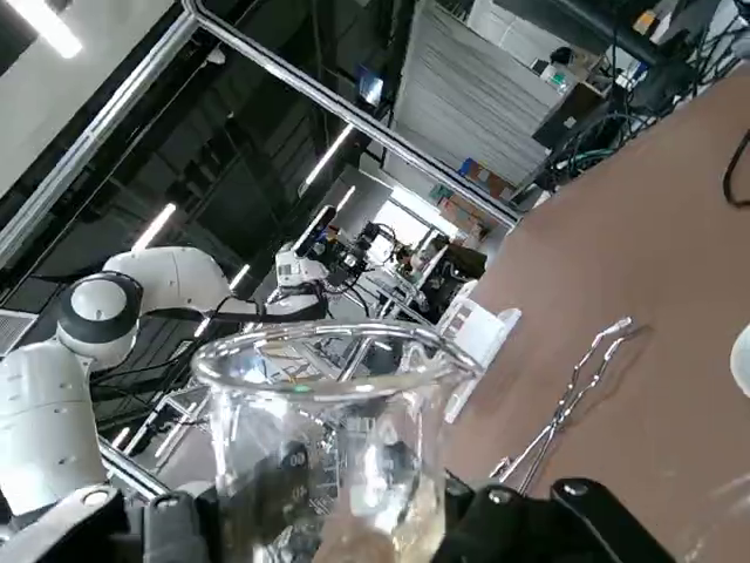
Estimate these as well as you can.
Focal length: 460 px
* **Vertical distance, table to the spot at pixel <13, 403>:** 18.2 inches
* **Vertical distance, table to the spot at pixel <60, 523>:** 9.4 inches
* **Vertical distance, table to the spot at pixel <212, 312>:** 15.3 inches
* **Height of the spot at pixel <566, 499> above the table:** 6.1 inches
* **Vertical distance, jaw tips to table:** 7.5 inches
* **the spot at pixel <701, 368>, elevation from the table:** 0.0 inches
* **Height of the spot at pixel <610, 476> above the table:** 0.0 inches
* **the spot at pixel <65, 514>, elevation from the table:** 9.4 inches
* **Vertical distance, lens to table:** 8.4 inches
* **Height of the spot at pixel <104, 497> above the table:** 9.3 inches
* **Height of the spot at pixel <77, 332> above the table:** 18.7 inches
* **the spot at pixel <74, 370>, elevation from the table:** 17.7 inches
